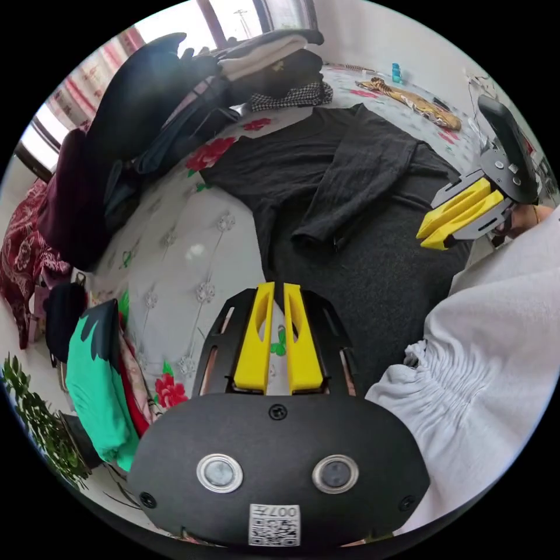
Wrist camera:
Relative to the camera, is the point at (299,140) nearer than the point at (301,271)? No.
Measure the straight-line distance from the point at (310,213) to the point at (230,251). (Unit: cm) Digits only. 12.2
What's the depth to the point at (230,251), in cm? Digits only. 22.2
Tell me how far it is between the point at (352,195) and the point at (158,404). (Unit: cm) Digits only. 45.3
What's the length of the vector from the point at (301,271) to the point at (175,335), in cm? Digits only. 20.2
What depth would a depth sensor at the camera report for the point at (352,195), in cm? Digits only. 20.4
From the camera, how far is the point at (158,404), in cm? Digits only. 18.2
